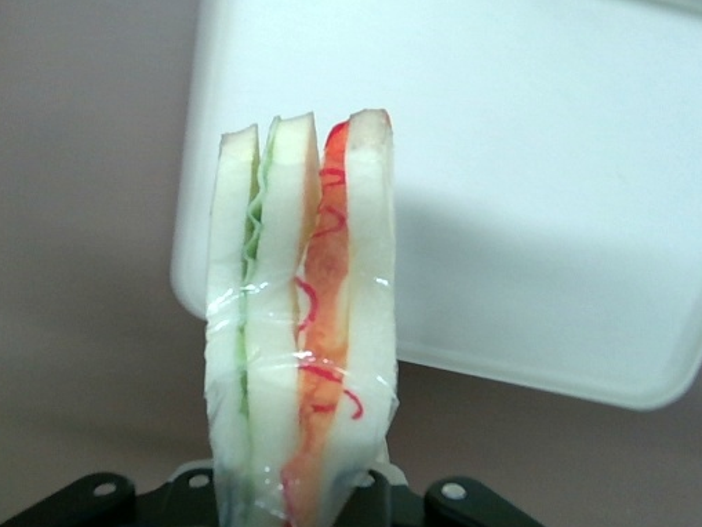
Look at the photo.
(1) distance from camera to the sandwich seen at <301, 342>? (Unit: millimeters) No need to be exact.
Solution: 123 mm
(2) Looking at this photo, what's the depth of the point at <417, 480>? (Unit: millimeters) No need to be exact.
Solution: 424 mm
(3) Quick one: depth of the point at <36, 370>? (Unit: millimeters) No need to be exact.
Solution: 401 mm
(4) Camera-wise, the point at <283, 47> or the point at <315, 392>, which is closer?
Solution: the point at <315, 392>
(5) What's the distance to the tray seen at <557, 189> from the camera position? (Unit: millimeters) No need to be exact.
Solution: 351 mm
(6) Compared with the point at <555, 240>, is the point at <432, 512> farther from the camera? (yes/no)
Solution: no
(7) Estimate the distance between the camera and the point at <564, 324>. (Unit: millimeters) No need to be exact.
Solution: 381 mm
